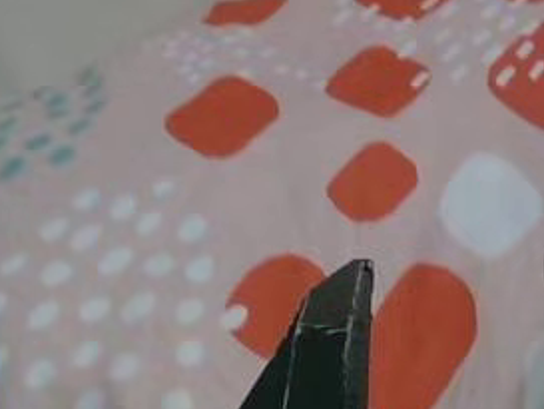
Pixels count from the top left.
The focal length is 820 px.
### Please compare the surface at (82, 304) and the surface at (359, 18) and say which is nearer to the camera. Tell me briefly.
The surface at (82, 304), I think.

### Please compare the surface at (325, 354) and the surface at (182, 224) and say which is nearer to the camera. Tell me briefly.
The surface at (325, 354), I think.

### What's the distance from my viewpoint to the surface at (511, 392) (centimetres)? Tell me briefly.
Roughly 34.6 centimetres.

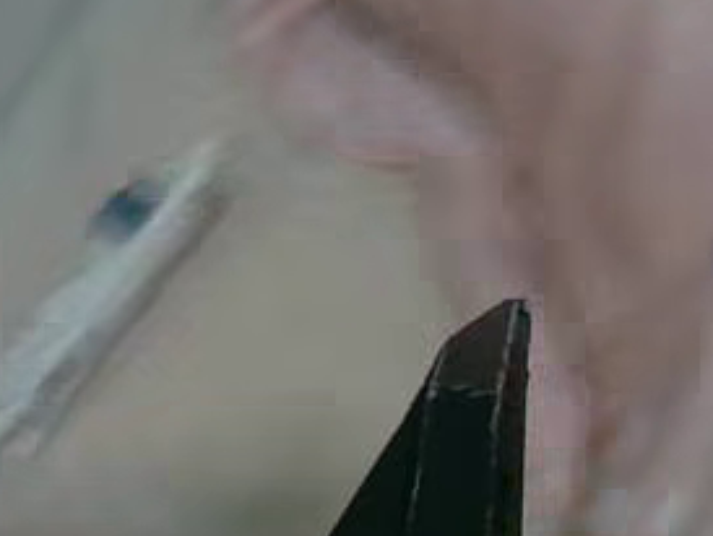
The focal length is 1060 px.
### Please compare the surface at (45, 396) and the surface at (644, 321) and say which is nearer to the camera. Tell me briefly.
The surface at (644, 321), I think.

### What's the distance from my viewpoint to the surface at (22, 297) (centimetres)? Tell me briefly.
Roughly 44.0 centimetres.

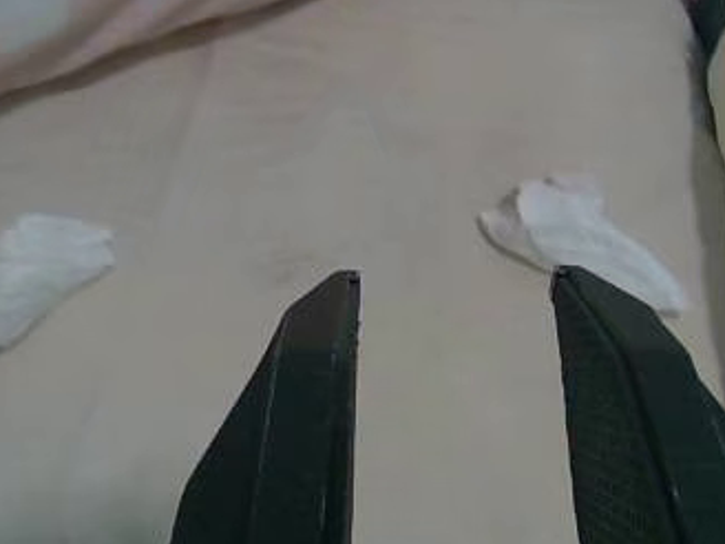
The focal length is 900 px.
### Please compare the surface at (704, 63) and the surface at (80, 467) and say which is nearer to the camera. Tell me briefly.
The surface at (80, 467), I think.

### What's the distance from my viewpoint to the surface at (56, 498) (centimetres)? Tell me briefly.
Roughly 31.3 centimetres.

